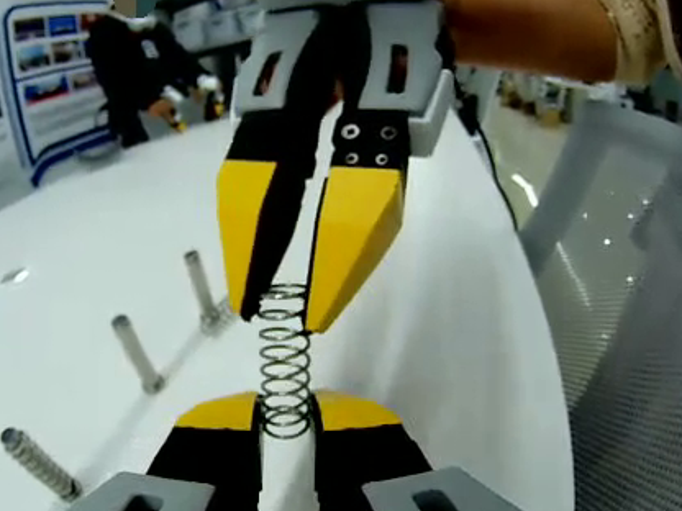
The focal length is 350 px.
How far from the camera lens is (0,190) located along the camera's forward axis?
2.121 ft

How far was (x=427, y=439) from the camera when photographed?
16.2cm

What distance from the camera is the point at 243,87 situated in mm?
116

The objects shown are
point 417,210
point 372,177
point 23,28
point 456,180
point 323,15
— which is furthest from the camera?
point 23,28

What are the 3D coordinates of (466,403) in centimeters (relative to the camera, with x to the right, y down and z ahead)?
(7.4, 8.4, 17.8)

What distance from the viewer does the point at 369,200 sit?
9.1 centimetres

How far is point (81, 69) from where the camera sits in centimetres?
166.2

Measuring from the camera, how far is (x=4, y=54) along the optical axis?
104.2cm

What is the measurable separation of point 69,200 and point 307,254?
0.626 meters

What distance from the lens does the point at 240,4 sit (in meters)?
3.053

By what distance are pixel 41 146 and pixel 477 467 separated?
8.118 ft

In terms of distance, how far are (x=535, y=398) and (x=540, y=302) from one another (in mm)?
94

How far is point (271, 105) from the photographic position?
0.359 ft

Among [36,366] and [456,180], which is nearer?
[36,366]

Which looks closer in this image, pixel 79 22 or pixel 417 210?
pixel 417 210

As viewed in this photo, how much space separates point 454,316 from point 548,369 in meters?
0.081

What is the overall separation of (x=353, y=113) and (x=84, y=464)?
0.735ft

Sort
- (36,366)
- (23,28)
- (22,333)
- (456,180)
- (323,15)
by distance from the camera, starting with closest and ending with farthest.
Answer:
(323,15) < (36,366) < (22,333) < (456,180) < (23,28)

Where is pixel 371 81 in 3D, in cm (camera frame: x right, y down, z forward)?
(1.2, -5.7, 10.5)

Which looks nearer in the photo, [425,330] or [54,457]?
[54,457]

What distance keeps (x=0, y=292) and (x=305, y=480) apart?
42.7 centimetres

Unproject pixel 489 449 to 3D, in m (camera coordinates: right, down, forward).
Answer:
(0.082, 0.101, 0.150)

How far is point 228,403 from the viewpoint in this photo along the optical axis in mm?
91
